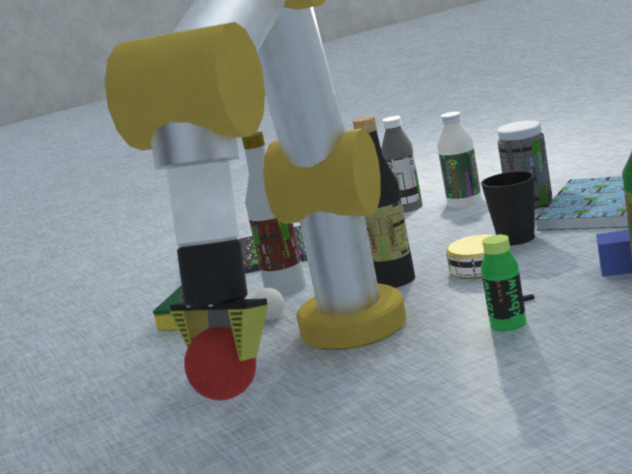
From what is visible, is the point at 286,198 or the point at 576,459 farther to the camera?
the point at 286,198

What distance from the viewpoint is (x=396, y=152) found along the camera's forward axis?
67.74 inches

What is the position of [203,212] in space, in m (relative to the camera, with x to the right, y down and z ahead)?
(-0.101, -0.022, 0.926)

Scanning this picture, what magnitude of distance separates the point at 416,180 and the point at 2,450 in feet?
2.799

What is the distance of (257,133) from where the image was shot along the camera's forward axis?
1432mm

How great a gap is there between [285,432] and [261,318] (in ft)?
0.635

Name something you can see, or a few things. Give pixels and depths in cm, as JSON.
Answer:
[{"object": "jar", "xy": [526, 156], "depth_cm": 159.5}, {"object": "bottle", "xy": [502, 285], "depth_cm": 118.5}]

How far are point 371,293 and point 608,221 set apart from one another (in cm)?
41.2

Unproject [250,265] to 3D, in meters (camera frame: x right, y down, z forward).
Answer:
(-0.101, 0.044, 1.601)

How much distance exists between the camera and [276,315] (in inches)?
54.11

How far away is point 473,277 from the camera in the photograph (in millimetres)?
1383

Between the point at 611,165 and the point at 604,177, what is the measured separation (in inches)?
5.30

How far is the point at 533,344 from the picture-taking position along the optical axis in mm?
1153

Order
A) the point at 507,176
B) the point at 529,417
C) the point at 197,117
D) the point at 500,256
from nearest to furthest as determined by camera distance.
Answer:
the point at 197,117 < the point at 529,417 < the point at 500,256 < the point at 507,176

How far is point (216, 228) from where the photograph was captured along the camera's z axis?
92.9 cm

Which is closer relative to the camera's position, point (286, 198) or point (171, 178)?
point (171, 178)

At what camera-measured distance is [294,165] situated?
3.958ft

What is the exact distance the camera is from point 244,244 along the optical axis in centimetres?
171.9
